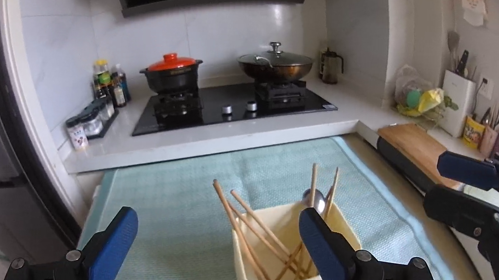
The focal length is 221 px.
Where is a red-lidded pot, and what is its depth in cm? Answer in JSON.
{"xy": [172, 72], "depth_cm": 75.5}
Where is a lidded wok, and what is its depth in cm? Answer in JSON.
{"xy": [274, 63], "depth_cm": 73.4}
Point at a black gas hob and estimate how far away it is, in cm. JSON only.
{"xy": [236, 108], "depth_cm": 81.9}
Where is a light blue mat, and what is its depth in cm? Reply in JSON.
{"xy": [175, 219], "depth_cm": 47.0}
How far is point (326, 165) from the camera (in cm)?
57.7
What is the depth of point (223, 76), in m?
1.13
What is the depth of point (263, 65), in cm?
74.1
